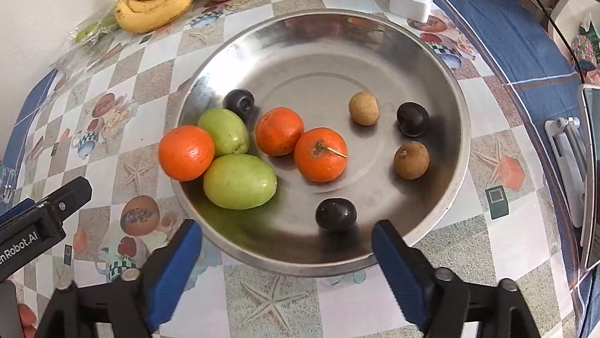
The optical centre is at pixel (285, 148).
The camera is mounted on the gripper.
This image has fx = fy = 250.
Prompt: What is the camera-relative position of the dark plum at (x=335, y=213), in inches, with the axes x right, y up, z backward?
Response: (1.2, -1.4, -6.0)

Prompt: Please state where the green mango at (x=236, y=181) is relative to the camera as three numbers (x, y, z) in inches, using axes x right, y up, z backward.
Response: (-1.2, -0.7, -6.3)

